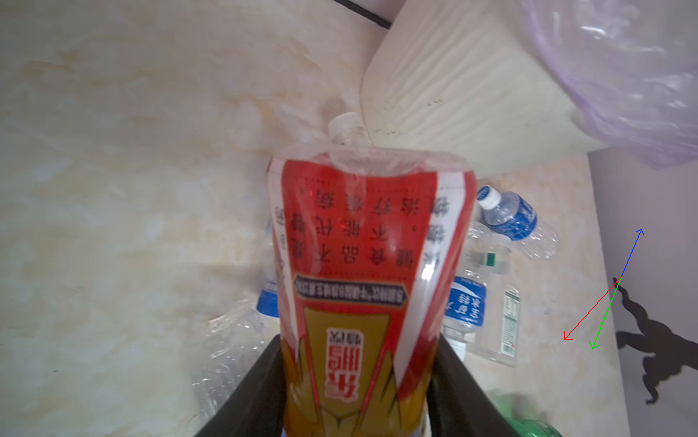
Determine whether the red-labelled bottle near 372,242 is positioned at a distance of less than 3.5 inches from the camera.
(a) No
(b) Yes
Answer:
(b)
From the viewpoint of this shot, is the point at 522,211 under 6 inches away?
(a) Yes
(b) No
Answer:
(b)
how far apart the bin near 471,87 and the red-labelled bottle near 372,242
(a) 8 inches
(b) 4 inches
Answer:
(a)
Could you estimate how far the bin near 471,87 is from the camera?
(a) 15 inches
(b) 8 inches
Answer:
(b)
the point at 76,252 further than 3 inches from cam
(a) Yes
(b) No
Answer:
(a)
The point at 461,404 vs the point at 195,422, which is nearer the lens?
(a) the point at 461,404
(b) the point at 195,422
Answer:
(a)
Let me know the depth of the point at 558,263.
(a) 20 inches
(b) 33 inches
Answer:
(a)
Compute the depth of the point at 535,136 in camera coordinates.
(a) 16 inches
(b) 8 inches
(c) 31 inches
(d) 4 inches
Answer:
(b)
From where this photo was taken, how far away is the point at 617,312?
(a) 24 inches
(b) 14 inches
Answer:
(a)
